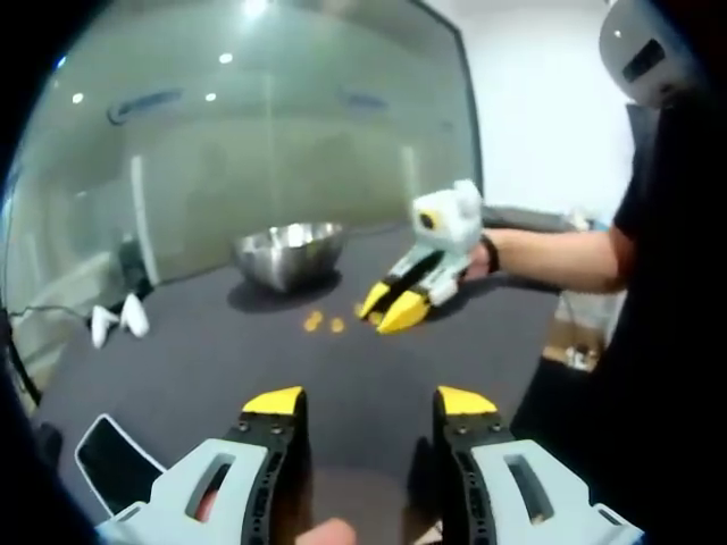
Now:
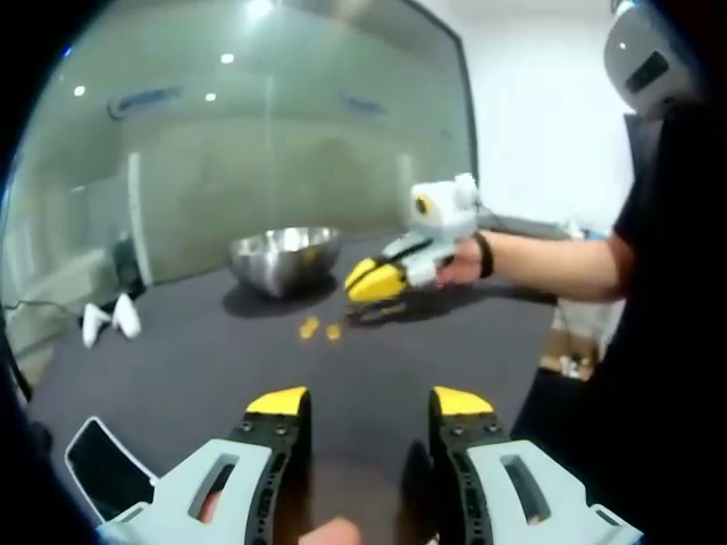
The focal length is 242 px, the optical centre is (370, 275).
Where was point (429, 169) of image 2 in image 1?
[432, 162]
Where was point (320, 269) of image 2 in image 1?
[324, 264]
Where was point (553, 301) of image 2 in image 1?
[558, 291]
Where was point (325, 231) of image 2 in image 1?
[328, 226]
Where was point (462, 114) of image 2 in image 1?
[464, 105]
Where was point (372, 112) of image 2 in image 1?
[372, 107]
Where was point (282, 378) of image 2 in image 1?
[285, 373]
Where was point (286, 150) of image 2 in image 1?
[288, 147]
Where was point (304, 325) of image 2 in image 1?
[309, 319]
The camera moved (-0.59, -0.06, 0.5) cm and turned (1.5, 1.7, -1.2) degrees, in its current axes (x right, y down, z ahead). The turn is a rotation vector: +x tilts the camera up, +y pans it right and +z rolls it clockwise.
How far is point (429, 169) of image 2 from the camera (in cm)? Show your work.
In image 1: (432, 162)
Lens distortion: too large to triangulate
Depth by eye ~ 109.2 cm
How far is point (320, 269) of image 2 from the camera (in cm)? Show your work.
In image 1: (324, 264)
Lens distortion: small
With the camera's turn undone = (324, 264) rotated by (-1.5, -1.7, 1.2) degrees = (317, 269)
Shift in x = 317 - 320 = -3 px, too small to triangulate
Depth by eye ~ 35.0 cm
